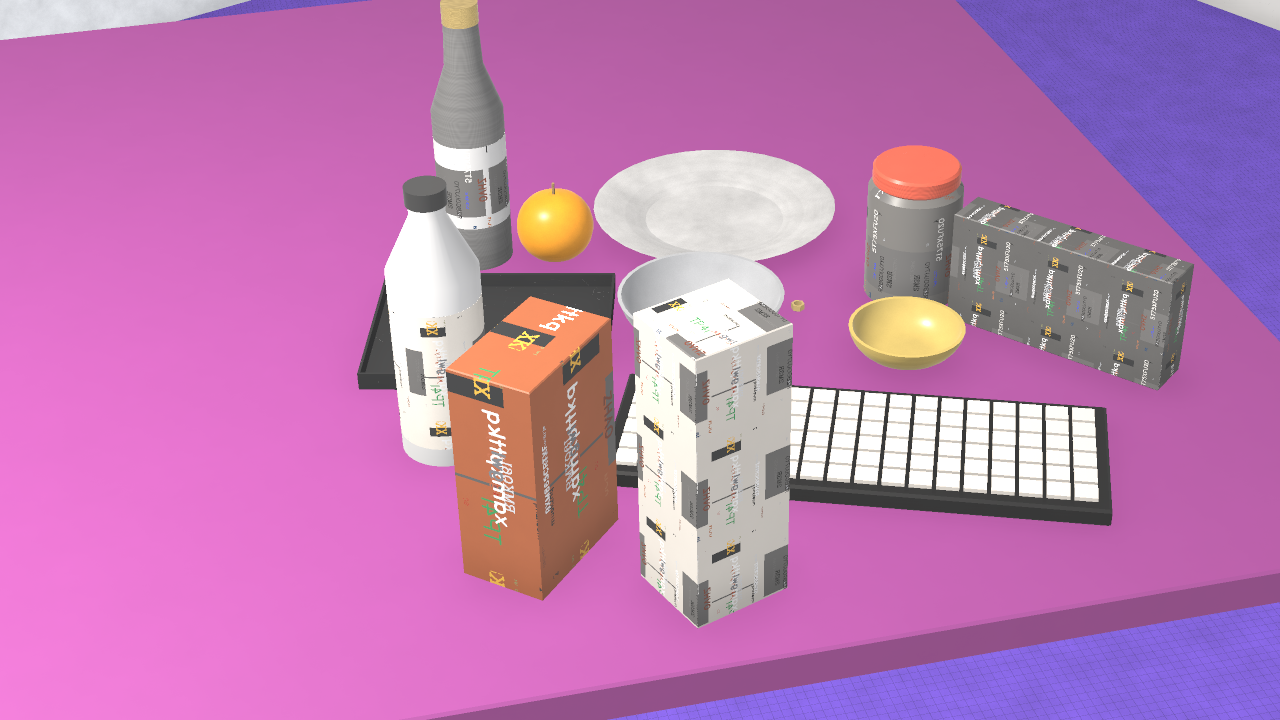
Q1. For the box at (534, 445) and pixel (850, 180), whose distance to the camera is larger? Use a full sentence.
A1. In terms of distance to the camera, between the box at (534, 445) and pixel (850, 180) the larger belongs to pixel (850, 180).

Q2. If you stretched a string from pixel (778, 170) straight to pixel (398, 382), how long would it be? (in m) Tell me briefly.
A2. Between pixel (778, 170) and pixel (398, 382), the distance is 0.51 m.

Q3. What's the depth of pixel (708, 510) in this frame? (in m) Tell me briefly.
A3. Measured from the camera, pixel (708, 510) is 1.23 m away.

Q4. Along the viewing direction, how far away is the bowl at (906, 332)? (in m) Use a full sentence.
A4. The camera is separated from the bowl at (906, 332) by 1.57 m.

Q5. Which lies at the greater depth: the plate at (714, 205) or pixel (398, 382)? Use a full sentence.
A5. From the camera's viewpoint, the farther of the plate at (714, 205) and pixel (398, 382) is the plate at (714, 205).

